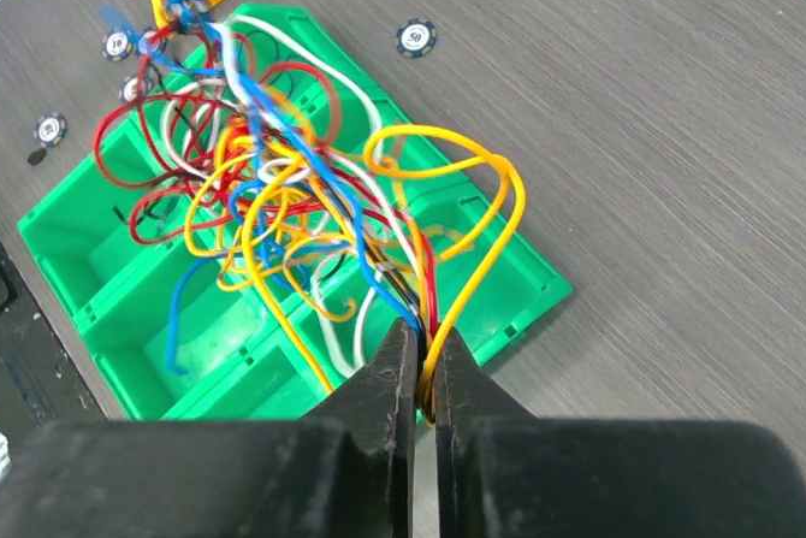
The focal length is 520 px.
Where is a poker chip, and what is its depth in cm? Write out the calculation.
Position in the image: (415, 35)
Edge pixels: (396, 37), (437, 37)
Apparent size = 437 - 396 = 41 px
Actual size: about 4.0 cm
Depth = focal length * actual size / apparent size = 520 * 4.0 / 41 = 50.7 cm
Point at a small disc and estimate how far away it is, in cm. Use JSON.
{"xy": [118, 47], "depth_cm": 57.4}
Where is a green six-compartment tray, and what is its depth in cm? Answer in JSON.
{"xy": [249, 380], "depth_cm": 39.4}
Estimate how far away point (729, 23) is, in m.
0.428
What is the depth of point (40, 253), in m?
0.475
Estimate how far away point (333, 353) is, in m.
0.396
